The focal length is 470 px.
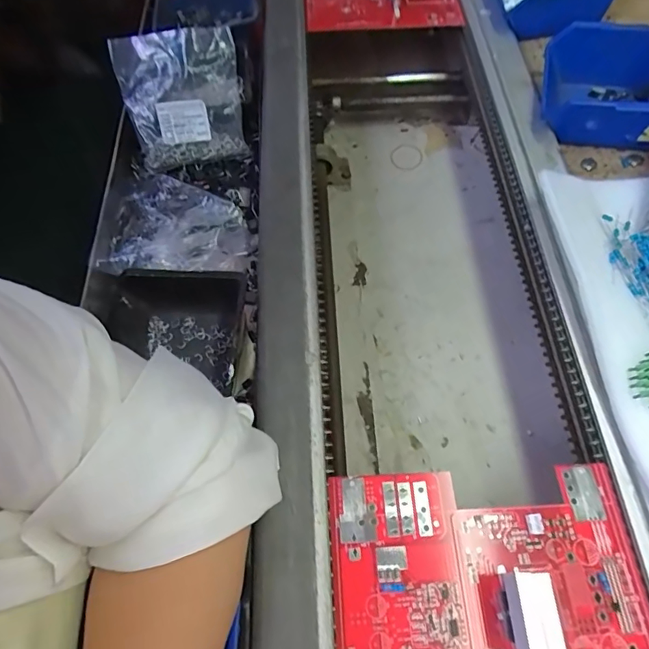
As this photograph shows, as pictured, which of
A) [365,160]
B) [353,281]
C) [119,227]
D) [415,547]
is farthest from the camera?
[365,160]

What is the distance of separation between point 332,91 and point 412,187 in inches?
7.64

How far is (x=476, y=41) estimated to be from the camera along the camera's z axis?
22.96 inches

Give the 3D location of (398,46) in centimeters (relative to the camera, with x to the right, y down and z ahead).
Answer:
(11.6, -43.6, 74.3)

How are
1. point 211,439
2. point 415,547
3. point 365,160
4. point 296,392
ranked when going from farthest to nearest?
point 365,160 → point 296,392 → point 415,547 → point 211,439

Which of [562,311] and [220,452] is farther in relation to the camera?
[562,311]

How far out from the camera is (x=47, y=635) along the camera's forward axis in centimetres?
23.4

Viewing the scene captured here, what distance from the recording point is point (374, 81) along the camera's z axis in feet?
2.180

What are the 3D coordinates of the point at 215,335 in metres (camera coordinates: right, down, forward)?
(-0.103, 0.010, 0.448)

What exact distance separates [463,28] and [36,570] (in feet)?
2.274

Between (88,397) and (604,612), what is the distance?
0.332 metres

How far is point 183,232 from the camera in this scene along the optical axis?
1.542 ft

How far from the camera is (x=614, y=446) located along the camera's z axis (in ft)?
1.116

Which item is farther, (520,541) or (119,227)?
(119,227)

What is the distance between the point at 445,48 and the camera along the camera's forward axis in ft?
2.544

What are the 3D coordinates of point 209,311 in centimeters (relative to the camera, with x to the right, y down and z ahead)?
(-11.1, -1.2, 45.4)

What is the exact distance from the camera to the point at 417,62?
2.581ft

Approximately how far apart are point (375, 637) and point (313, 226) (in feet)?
1.069

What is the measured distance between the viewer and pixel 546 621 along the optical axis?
0.260 meters

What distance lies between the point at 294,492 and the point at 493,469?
0.215 meters

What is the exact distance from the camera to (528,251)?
44.5 centimetres

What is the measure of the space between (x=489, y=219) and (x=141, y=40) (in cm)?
43.9

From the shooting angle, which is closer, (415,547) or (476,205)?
(415,547)
